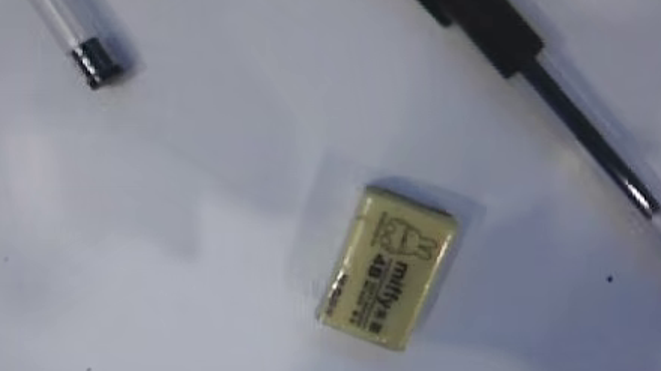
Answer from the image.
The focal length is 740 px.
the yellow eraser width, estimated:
2.1 centimetres.
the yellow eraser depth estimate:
15.9 centimetres.
